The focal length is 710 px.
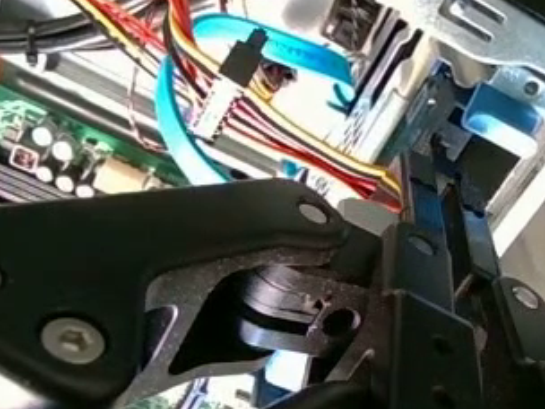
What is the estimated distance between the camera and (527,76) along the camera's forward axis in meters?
0.142

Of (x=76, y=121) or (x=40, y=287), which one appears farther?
(x=76, y=121)

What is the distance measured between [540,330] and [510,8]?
59 mm

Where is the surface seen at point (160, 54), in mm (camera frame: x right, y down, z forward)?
(-34, -47, 236)

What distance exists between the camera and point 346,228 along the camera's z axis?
0.386 feet

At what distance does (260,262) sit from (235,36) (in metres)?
0.099

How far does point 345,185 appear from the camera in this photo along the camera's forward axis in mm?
178

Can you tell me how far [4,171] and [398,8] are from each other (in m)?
0.244

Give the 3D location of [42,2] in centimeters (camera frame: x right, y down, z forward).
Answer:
(-9.3, -8.2, 31.3)

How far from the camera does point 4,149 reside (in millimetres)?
333

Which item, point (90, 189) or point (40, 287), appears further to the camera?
point (90, 189)

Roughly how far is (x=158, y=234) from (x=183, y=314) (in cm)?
1.2

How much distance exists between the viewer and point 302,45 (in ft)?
0.644

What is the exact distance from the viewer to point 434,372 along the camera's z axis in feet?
0.272

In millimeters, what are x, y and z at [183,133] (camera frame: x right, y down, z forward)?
(-18, -15, 158)

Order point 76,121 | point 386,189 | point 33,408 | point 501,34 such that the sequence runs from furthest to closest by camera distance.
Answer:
point 76,121, point 386,189, point 501,34, point 33,408

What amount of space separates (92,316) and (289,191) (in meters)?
0.047

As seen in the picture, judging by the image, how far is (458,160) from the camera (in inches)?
6.40

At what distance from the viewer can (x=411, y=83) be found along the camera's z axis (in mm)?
164

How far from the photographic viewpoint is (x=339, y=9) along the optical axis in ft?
0.859

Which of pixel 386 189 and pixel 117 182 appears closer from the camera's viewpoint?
pixel 386 189

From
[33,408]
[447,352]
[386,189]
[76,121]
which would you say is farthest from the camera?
[76,121]
